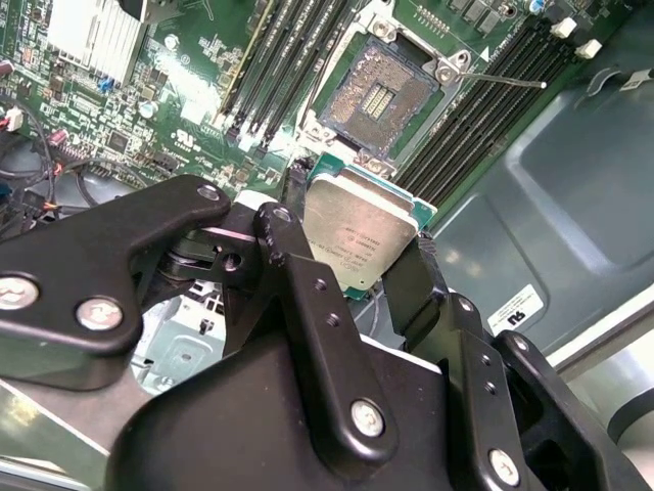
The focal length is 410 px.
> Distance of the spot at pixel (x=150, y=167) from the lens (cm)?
28.0 cm
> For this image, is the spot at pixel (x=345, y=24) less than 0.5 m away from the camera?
yes
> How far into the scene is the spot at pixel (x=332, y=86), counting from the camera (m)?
0.245 m
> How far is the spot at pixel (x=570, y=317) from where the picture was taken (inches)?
6.8 in
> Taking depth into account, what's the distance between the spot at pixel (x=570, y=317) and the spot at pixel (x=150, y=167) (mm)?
265 mm
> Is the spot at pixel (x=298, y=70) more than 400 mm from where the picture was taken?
no
